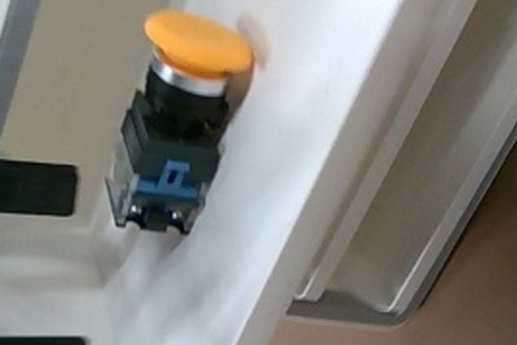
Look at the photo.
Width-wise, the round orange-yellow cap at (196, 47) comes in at 1.6in.
